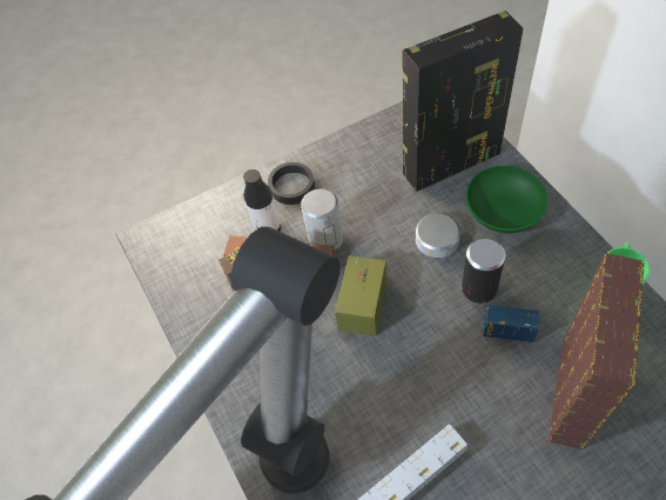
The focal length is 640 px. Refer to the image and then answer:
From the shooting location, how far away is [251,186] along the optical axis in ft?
3.778

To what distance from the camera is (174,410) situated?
698 millimetres

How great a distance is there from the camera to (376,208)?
4.217ft

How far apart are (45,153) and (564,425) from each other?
7.076 feet

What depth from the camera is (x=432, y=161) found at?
49.03 inches

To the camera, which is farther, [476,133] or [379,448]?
[476,133]

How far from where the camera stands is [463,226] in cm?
124.2

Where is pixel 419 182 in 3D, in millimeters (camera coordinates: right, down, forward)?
(175, -135, 1280)

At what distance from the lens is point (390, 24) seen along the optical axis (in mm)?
2715

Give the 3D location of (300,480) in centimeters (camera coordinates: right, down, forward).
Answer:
(-4.9, 34.9, 97.2)

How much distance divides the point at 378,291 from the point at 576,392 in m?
0.381

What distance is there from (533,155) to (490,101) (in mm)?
694

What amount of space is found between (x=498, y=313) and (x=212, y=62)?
196.4cm

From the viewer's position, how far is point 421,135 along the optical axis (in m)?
1.168

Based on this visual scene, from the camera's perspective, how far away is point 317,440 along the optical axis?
923 mm

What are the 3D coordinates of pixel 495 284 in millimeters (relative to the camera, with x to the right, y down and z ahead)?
(283, 59, 1093)

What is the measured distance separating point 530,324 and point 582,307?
0.118 m

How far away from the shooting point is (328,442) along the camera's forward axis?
103.4 centimetres

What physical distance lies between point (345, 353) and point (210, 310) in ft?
0.868
